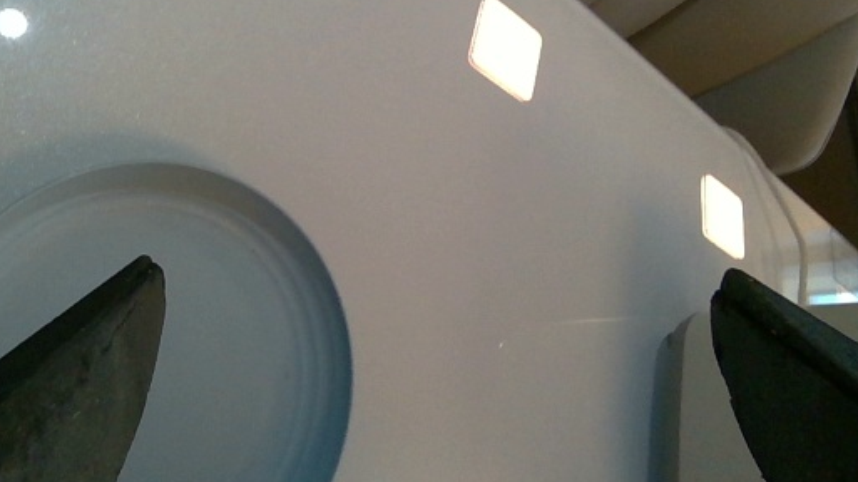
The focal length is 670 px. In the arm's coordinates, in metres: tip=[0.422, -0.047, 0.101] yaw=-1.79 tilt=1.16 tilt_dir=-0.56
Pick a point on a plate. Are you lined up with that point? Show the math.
Plate: pixel (234, 454)
Where the gripper would land if lowered vertically: (7, 430)
Gap right in the picture ≈ 0.106 m
Gap up in the picture ≈ -0.003 m
Picture right, in the arm's axes = (cos(yaw), sin(yaw)) = (cos(-1.79), sin(-1.79)) = (-0.217, -0.976)
Picture up, in the arm's axes = (-sin(yaw), cos(yaw)) = (0.976, -0.217)
Move = gap right × picture right + gap up × picture up = 0.106 × (-0.217, -0.976) + (-0.003) × (0.976, -0.217) = (-0.026, -0.103) m
Goal = tip + move = (0.422, -0.047) + (-0.026, -0.103) = (0.396, -0.150) m
Distance to move = √((-0.026)² + (-0.103)²) = 0.106 m
Lined up (within 0.02 m)? 0.106 ≥ 0.02, so no
